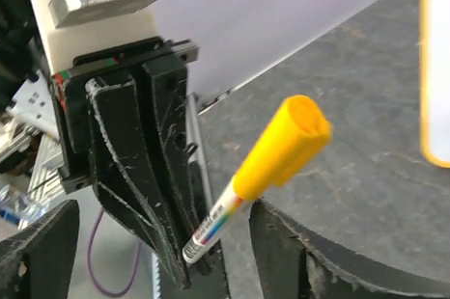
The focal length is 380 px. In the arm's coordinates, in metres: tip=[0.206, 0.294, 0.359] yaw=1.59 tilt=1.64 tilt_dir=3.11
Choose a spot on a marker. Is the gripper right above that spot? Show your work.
Marker: pixel (298, 131)
Going straight down, the gripper lands at: (199, 237)
Offset right in the image ≈ 0.062 m
Offset up in the image ≈ -0.025 m, ignoring height (the point only appears above the landing spot because of the viewpoint)
Image right, in the arm's axes = (cos(yaw), sin(yaw)) = (cos(1.59), sin(1.59)) = (-0.019, 1.000)
Image up, in the arm's axes = (-sin(yaw), cos(yaw)) = (-1.000, -0.019)
Move = offset right × image right + offset up × image up = 0.062 × (-0.019, 1.000) + (-0.025) × (-1.000, -0.019) = (0.024, 0.062) m
Target = tip + move = (0.206, 0.294) + (0.024, 0.062) = (0.230, 0.356) m
Distance to move = √(0.024² + 0.062²) = 0.066 m
Lined up (within 0.02 m)? 0.066 ≥ 0.02, so no
